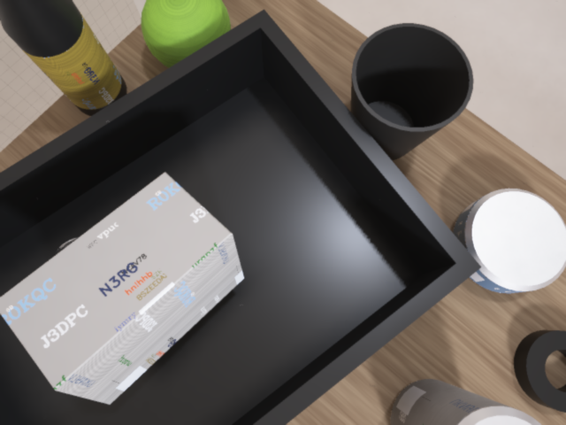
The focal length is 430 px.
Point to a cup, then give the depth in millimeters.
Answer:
(409, 85), 380 millimeters

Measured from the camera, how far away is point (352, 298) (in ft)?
1.20

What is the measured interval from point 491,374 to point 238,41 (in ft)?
1.12

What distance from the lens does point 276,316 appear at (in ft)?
1.18

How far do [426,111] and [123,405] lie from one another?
0.35 meters

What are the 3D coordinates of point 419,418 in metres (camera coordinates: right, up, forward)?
(0.090, -0.135, 0.283)

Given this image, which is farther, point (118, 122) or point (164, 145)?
point (164, 145)

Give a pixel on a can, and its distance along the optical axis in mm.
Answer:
(513, 241), 345 mm

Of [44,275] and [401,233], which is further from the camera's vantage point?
[401,233]

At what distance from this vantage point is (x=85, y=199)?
0.38 m

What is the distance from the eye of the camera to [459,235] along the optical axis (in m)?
0.36

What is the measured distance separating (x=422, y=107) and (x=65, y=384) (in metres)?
0.34

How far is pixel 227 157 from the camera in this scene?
1.296ft

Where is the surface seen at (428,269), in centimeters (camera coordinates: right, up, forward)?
(12.0, -4.7, 35.3)

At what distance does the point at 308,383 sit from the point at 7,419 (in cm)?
24.8

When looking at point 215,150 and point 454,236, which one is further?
point 215,150

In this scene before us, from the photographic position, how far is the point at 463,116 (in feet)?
1.34

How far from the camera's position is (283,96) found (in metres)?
0.40

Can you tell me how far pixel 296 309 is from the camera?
1.188ft
